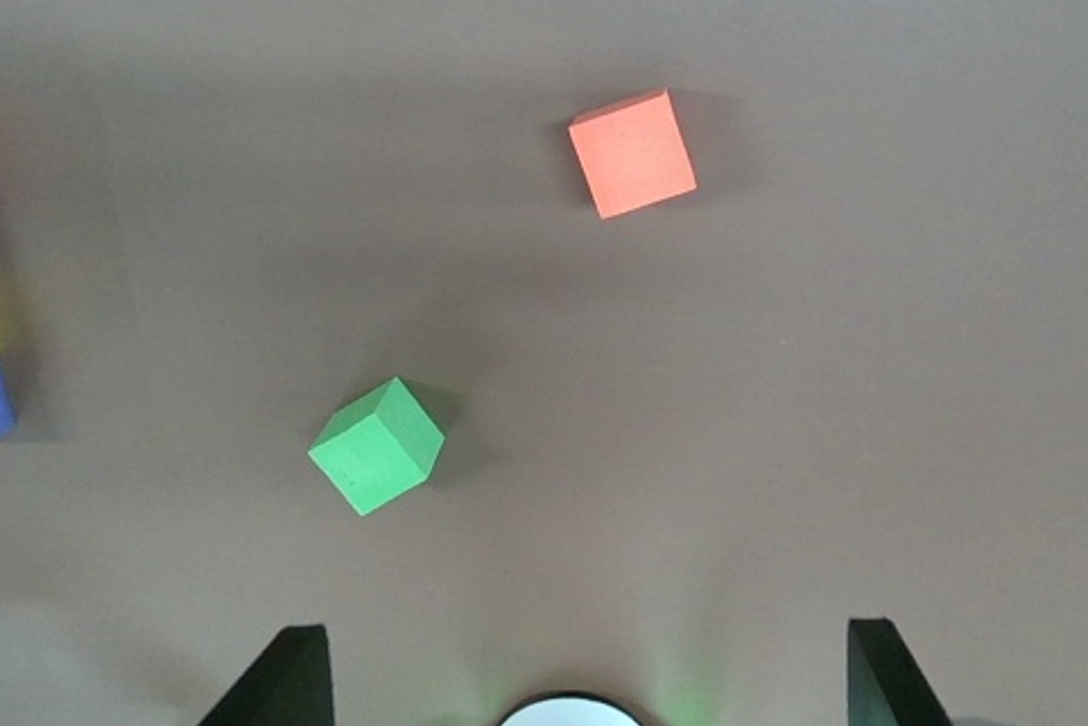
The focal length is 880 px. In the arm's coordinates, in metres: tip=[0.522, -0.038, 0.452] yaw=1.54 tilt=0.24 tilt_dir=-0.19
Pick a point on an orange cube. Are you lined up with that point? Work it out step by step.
Orange cube: at (629, 145)
Going straight down, the gripper lands at: (646, 191)
Error right in the image ≈ -0.010 m
Error up in the image ≈ 0.028 m
Image right, in the arm's axes = (cos(yaw), sin(yaw)) = (cos(1.54), sin(1.54)) = (0.031, 1.000)
Image up, in the arm's axes = (-sin(yaw), cos(yaw)) = (-1.000, 0.031)
Move = error right × image right + error up × image up = -0.010 × (0.031, 1.000) + 0.028 × (-1.000, 0.031) = (-0.028, -0.009) m
Goal = tip + move = (0.522, -0.038) + (-0.028, -0.009) = (0.494, -0.047) m
Length of the move = √((-0.028)² + (-0.009)²) = 0.029 m
Lined up (within 0.02 m)? 0.029 ≥ 0.02, so no
